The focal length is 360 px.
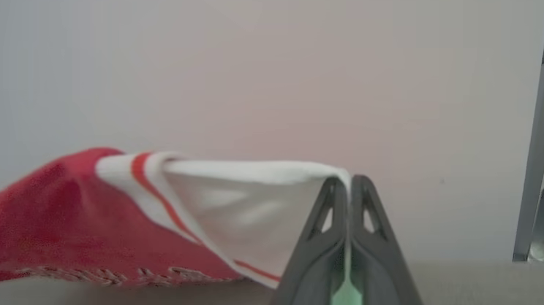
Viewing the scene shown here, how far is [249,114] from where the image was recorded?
47.2cm

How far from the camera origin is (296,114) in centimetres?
45.0

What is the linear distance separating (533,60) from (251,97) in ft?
1.06

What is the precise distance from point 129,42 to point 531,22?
1.466 ft

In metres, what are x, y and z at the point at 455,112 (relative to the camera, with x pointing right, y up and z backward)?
(0.210, 0.046, -0.386)

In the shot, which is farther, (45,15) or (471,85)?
(45,15)

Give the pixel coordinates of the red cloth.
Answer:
(46, 219)

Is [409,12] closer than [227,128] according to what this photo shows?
Yes

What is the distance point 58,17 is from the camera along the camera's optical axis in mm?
467

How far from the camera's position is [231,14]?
399 mm

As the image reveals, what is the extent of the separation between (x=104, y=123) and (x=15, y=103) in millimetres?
132

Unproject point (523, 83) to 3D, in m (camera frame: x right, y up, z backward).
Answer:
(0.271, 0.074, -0.346)

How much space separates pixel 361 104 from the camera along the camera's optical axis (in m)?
0.42

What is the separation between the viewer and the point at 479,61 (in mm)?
345

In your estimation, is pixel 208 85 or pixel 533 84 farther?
pixel 208 85

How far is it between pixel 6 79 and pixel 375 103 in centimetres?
49.9

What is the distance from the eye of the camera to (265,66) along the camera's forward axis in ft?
1.39

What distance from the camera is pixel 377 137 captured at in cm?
43.5
